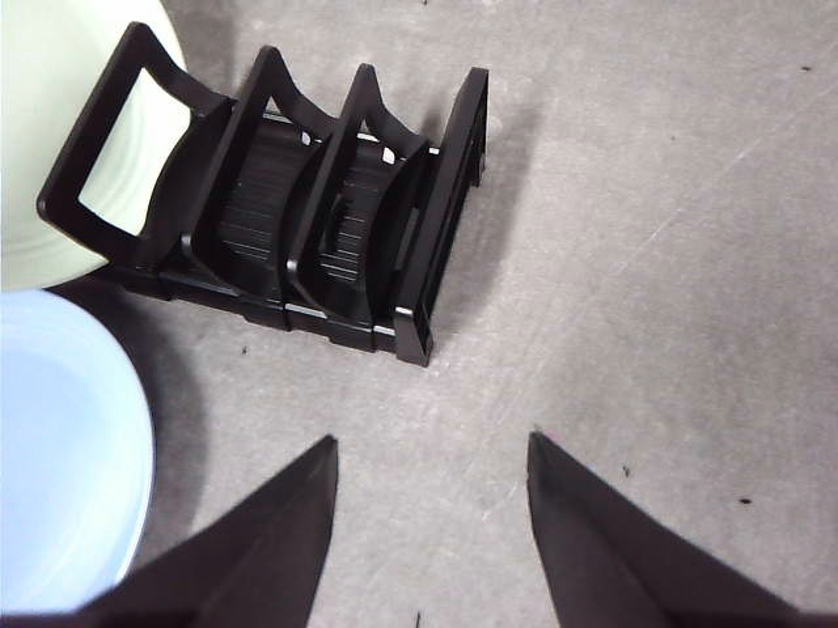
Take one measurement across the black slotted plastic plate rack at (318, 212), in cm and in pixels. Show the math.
True size: about 11.9 cm
Edge pixels: (228, 308), (289, 73)
Size in pixels = sqrt((289 - 228)^2 + (308 - 73)^2) = 243 px
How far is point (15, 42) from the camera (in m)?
0.296
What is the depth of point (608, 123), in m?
0.334
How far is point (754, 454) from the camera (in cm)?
27.4
